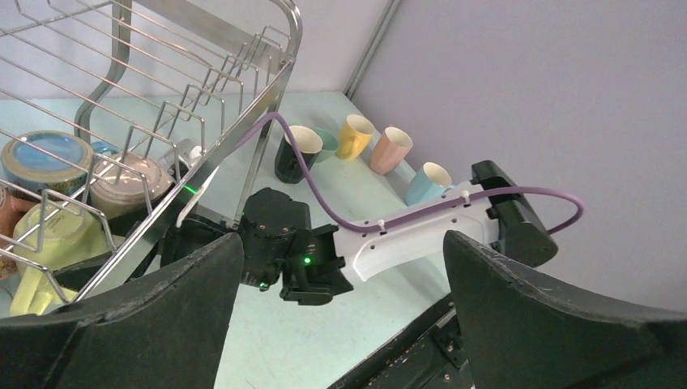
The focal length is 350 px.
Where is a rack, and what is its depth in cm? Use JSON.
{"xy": [125, 48], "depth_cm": 41.2}
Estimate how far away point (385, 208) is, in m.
0.86
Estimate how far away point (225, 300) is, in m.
0.13
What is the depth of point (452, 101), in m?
0.95
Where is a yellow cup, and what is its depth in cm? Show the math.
Pixel: (356, 133)
Edge pixels: (343, 159), (364, 117)
Size in pixels = √((364 - 343)² + (159 - 117)²) = 47 px
True size ≈ 12.1 cm
Depth = focal length × true size / size in pixels = 350 × 12.1 / 47 = 90.1 cm
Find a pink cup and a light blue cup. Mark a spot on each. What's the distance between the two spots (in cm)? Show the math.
Pink cup: at (394, 145), depth ≈ 86.8 cm
Light blue cup: at (430, 182), depth ≈ 83.2 cm
Offset across the image ≈ 12.4 cm
Depth offset = 86.8 - 83.2 = 3.6 cm
Distance = √(offset across the image² + depth offset²) = √(12.4² + 3.6²) = 12.9 cm
